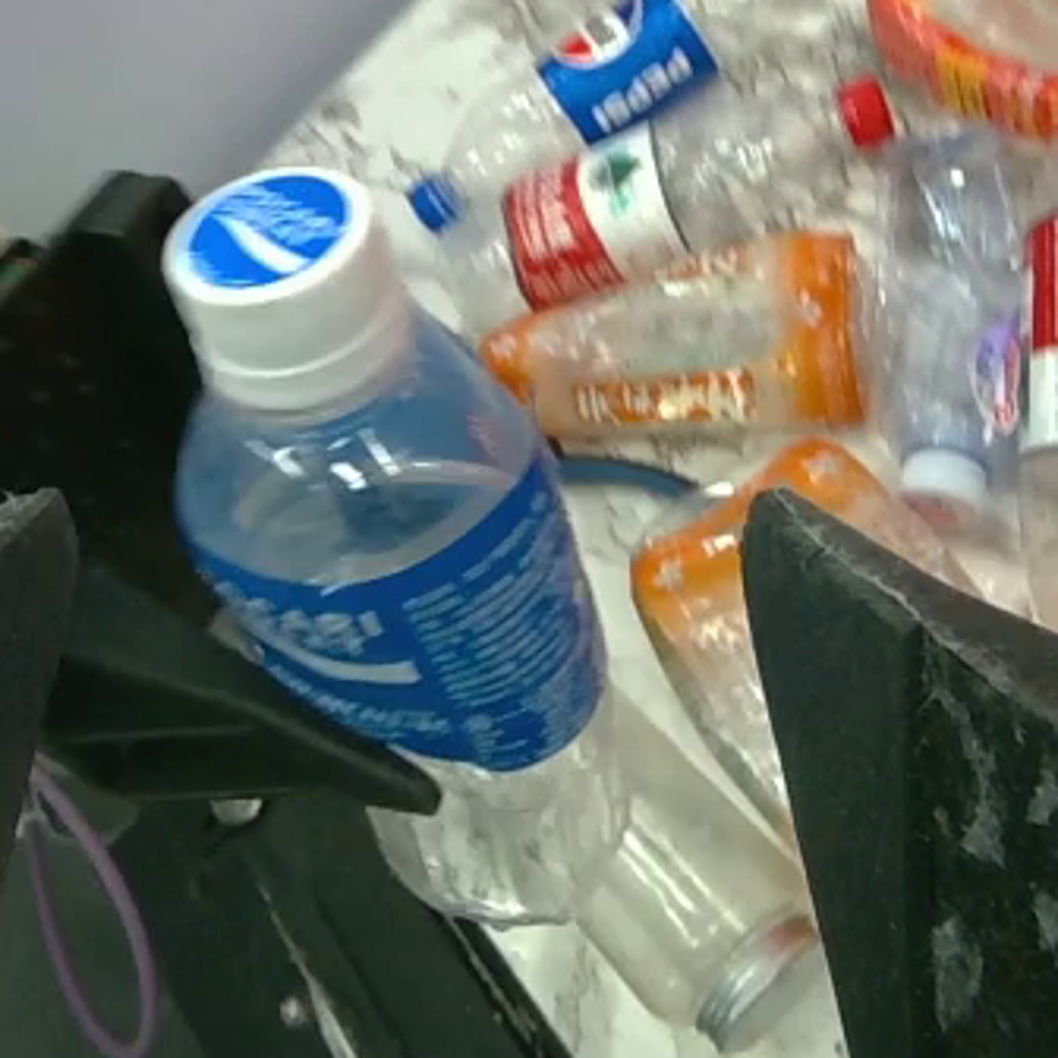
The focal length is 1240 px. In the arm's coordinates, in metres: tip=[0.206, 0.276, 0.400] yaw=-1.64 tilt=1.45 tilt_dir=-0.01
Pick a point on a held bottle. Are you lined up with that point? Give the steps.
Held bottle: pixel (376, 536)
Spot straight below the gripper: (943, 923)
Gap right in the picture: about -0.021 m
Gap up in the picture: about 0.014 m
Picture right, in the arm's axes = (cos(yaw), sin(yaw)) = (cos(-1.64), sin(-1.64)) = (-0.069, -0.998)
Picture up, in the arm's axes = (-sin(yaw), cos(yaw)) = (0.998, -0.069)
Move = gap right * picture right + gap up * picture up = -0.021 * (-0.069, -0.998) + 0.014 * (0.998, -0.069) = (0.015, 0.020) m
New position = tip + move = (0.206, 0.276) + (0.015, 0.020) = (0.221, 0.296) m
Distance to move = sqrt(0.015^2 + 0.020^2) = 0.025 m
Lined up (within 0.02 m)? 0.025 >= 0.02, so no
